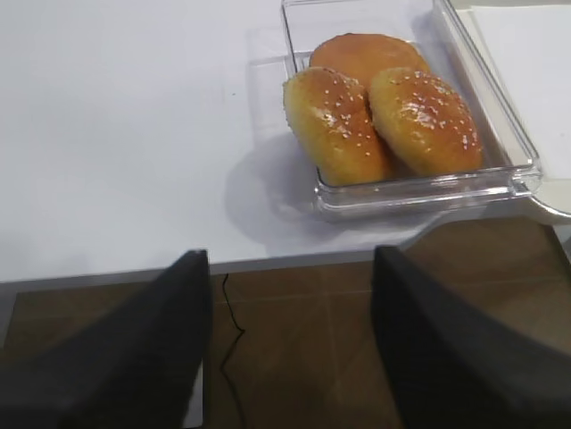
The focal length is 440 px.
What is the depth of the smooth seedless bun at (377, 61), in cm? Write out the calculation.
True size ≈ 8.8 cm
Edges: (310, 61), (425, 61)
Apparent size = 425 − 310 = 115 px
Distance = focal length × true size ÷ apparent size = 440 × 8.8 ÷ 115 = 33.7 cm
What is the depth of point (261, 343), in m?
1.06
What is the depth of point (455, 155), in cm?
26.6
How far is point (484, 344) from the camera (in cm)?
7.0
